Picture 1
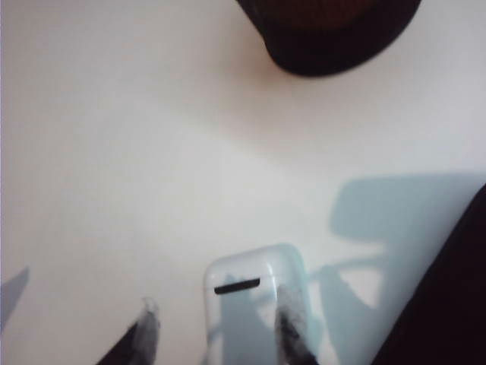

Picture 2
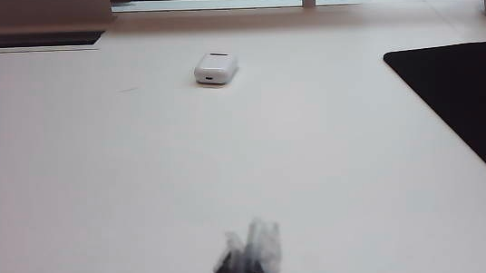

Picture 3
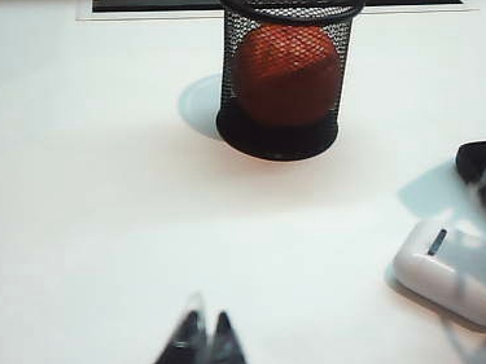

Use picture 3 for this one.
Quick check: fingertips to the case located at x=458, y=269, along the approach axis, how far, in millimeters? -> Estimated 137mm.
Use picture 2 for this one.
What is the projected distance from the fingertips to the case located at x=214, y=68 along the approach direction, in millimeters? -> 354mm forward.
